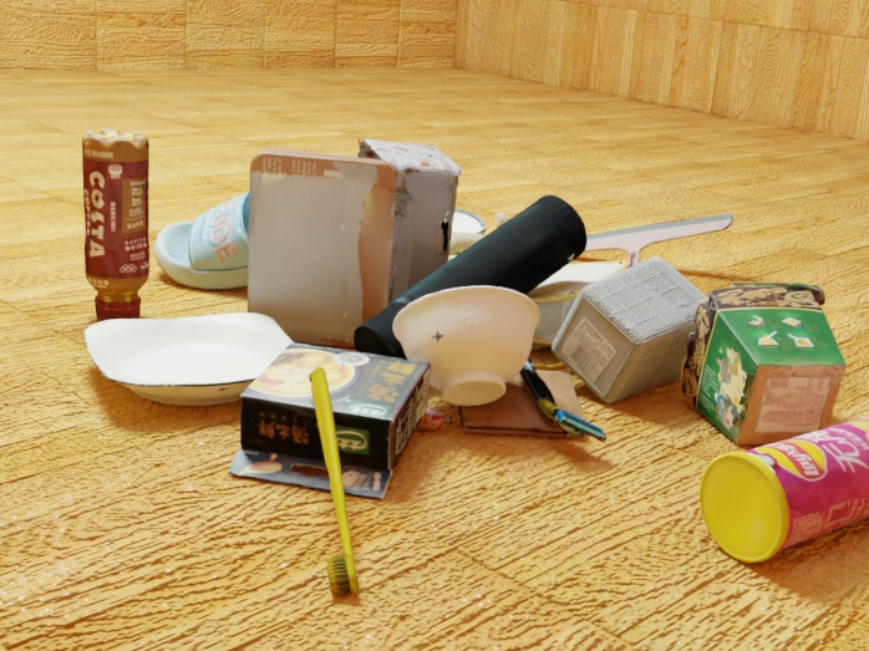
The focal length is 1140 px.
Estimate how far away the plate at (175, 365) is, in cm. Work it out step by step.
Edge pixels: (88, 353), (292, 342)
Actual size across the line of sight ≈ 16.8 cm
Size in pixels = √((292 - 88)² + (353 - 342)²) = 204 px
Depth = focal length · actual size / size in pixels = 1140 · 16.8 / 204 = 93.9 cm
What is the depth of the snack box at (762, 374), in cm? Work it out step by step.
Edge pixels: (681, 371), (845, 371)
Actual size across the line of sight ≈ 13.7 cm
Size in pixels = 845 - 681 = 164 px
Depth = focal length · actual size / size in pixels = 1140 · 13.7 / 164 = 95.2 cm
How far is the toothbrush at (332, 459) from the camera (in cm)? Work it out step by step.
Edge pixels: (313, 369), (346, 594)
Actual size across the line of sight ≈ 14.4 cm
Size in pixels = √((346 - 313)² + (594 - 369)²) = 227 px
Depth = focal length · actual size / size in pixels = 1140 · 14.4 / 227 = 72.3 cm
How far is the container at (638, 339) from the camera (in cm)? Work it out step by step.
Edge pixels: (692, 282), (587, 387)
Actual size across the line of sight ≈ 13.1 cm
Size in pixels = √((692 - 587)² + (387 - 282)²) = 148 px
Depth = focal length · actual size / size in pixels = 1140 · 13.1 / 148 = 100.9 cm
